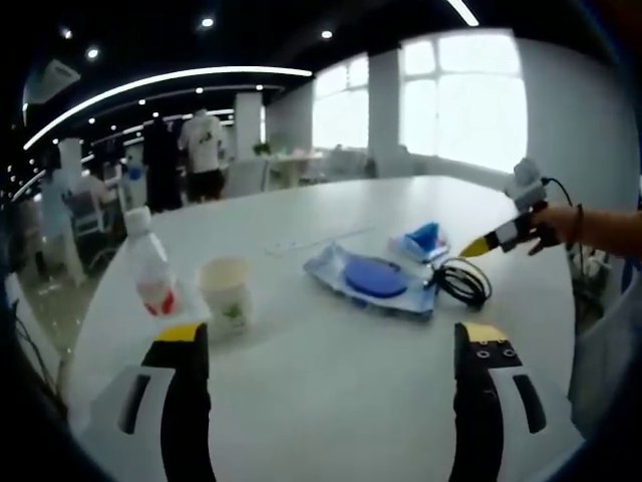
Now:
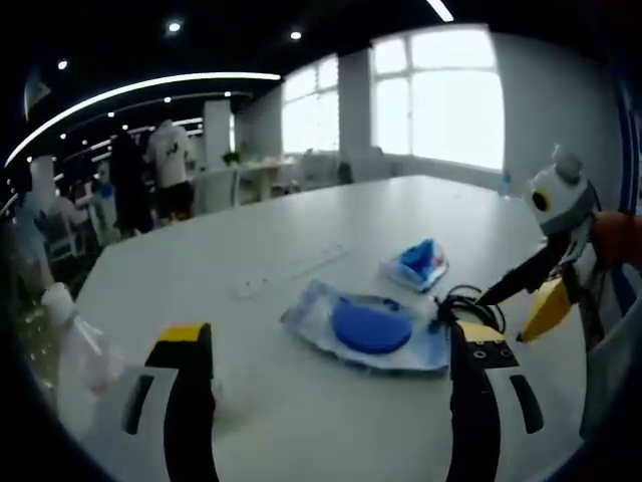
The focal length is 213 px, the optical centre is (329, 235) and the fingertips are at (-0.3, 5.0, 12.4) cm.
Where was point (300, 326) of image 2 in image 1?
[317, 271]
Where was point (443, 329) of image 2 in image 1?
[435, 287]
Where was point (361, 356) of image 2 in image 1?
[364, 296]
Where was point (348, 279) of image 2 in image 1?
[361, 247]
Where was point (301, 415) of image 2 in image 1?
[311, 333]
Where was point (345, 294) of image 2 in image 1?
[356, 255]
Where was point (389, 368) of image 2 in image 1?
[386, 306]
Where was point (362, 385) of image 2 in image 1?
[363, 317]
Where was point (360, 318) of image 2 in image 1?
[367, 272]
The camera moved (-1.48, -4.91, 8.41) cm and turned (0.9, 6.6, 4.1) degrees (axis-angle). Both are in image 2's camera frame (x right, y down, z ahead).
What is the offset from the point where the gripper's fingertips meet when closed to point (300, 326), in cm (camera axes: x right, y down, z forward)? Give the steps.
Same point in image 1: (317, 271)
Lens distortion: too large to triangulate
Estimated depth: about 25.0 cm
Right of the camera: about -3.6 cm
Down from the camera: about 11.5 cm
From the fingertips = (right, down, depth) - fingertips = (-3.6, 11.5, 25.0) - (-0.3, 5.0, 12.4) = (-3.3, 6.5, 12.6) cm
Between the fingers? no
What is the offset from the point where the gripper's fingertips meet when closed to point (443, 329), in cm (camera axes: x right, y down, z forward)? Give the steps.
Same point in image 1: (435, 287)
Lens distortion: too large to triangulate
Estimated depth: about 23.2 cm
Right of the camera: about 15.2 cm
Down from the camera: about 12.5 cm
From the fingertips = (right, down, depth) - fingertips = (15.2, 12.5, 23.2) - (-0.3, 5.0, 12.4) = (15.5, 7.5, 10.8) cm
Between the fingers? no
